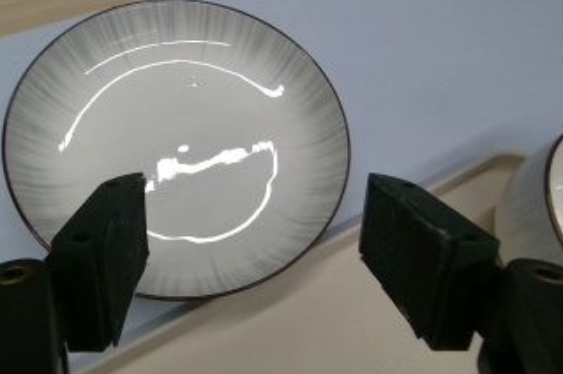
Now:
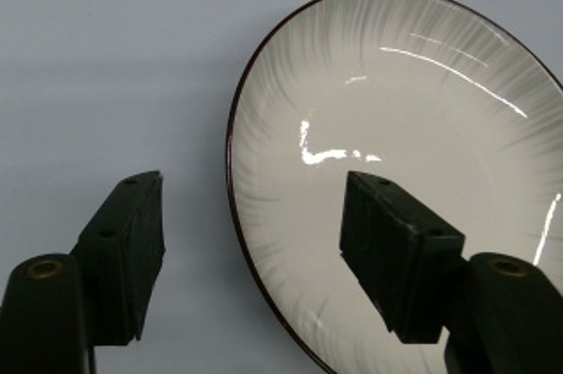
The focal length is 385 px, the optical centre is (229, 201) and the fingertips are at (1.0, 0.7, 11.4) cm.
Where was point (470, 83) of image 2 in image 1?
[225, 46]
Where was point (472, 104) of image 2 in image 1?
[231, 64]
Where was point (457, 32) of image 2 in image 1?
[194, 16]
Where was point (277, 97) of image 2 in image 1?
[58, 110]
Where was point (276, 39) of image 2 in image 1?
[34, 72]
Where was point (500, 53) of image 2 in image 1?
[231, 22]
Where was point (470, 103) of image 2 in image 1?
[229, 63]
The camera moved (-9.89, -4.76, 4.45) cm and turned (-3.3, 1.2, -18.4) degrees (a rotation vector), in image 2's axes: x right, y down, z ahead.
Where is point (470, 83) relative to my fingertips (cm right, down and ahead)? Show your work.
In image 1: (225, 46)
Lens distortion: small
With the camera's turn undone = (225, 46) rotated by (3.3, -1.2, 18.4) degrees = (271, 26)
Disparity in x = 271 - 470 = -199 px
Pixels from centre = 271 - 229 = 42 px
Depth = (focal length · move right - pixels from centre · move ahead) / disparity = (385 · (-9.89) - 42 · 4.45) / (-199) = (-3807.65 - 186.9) / (-199) = -3994.55 / (-199) = 20.1 cm
Right of the camera = (x - centre x) · depth / focal length = (470 - 229) · 20.1 / 385 = 12.6 cm
Down from the camera = (y - centre y) · depth / focal length = (83 - 201) · 20.1 / 385 = -6.2 cm
From the fingertips = (right, down, depth) - fingertips = (12.6, -6.2, 20.1) - (1.0, 0.7, 11.4) = (11.6, -6.9, 8.7) cm
Between the fingers? no
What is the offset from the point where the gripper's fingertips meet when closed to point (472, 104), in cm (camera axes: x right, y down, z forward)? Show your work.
In image 1: (231, 64)
Lens distortion: small
With the camera's turn undone = (231, 64) rotated by (3.3, -1.2, 18.4) degrees = (271, 46)
Disparity in x = 271 - 472 = -201 px
Pixels from centre = 271 - 229 = 42 px
Depth = (focal length · move right - pixels from centre · move ahead) / disparity = (385 · (-9.89) - 42 · 4.45) / (-201) = (-3807.65 - 186.9) / (-201) = -3994.55 / (-201) = 19.9 cm
Right of the camera = (x - centre x) · depth / focal length = (472 - 229) · 19.9 / 385 = 12.6 cm
Down from the camera = (y - centre y) · depth / focal length = (104 - 201) · 19.9 / 385 = -5.0 cm
From the fingertips = (right, down, depth) - fingertips = (12.6, -5.0, 19.9) - (1.0, 0.7, 11.4) = (11.6, -5.7, 8.5) cm
Between the fingers? no
